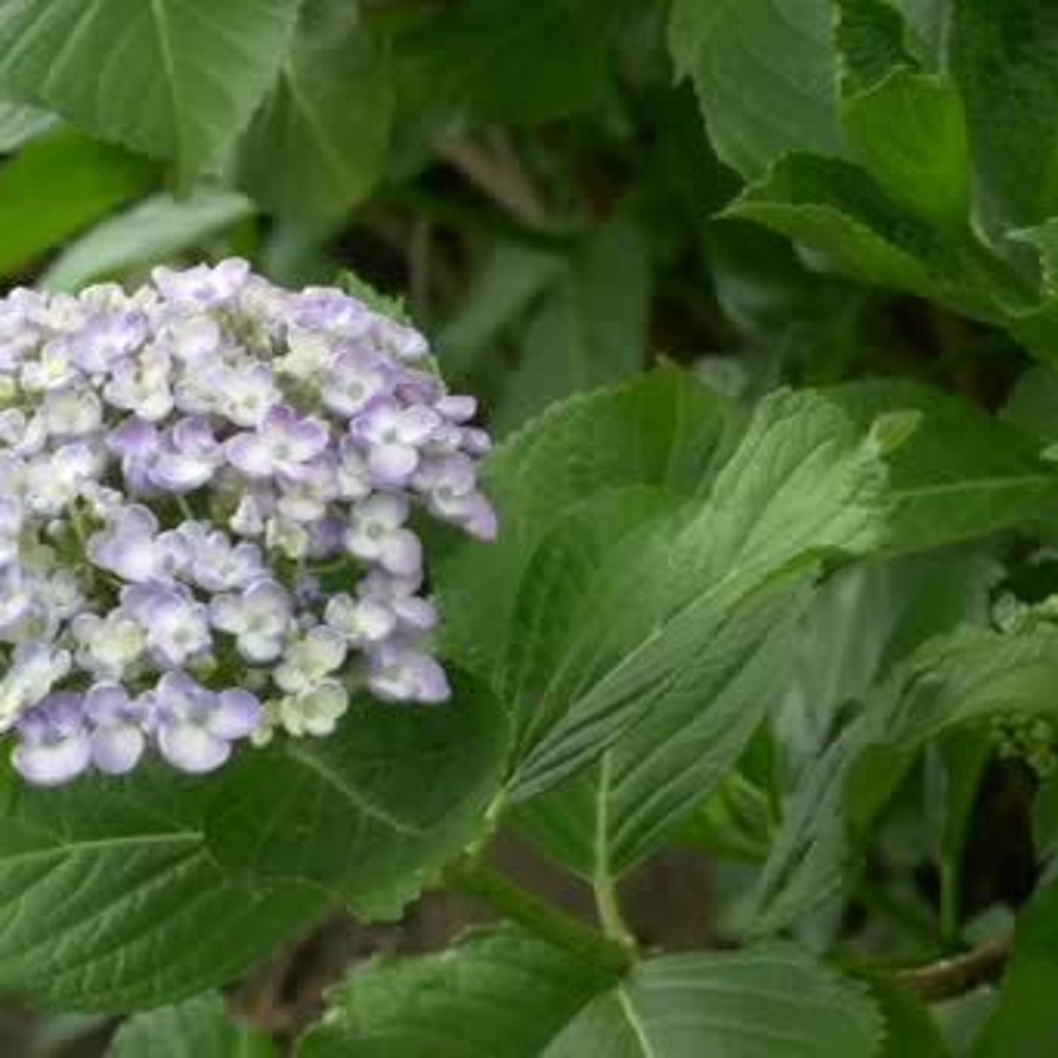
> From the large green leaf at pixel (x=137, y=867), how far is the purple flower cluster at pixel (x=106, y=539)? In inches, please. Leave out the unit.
3.7
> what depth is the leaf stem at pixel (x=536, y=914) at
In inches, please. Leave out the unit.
31.5
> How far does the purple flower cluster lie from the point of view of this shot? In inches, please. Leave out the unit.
27.7
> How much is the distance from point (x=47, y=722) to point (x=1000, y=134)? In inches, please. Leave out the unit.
9.9
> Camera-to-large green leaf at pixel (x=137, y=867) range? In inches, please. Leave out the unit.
30.6
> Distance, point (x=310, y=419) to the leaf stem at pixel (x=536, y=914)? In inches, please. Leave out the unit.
5.2
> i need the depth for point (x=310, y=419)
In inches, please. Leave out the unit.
28.1
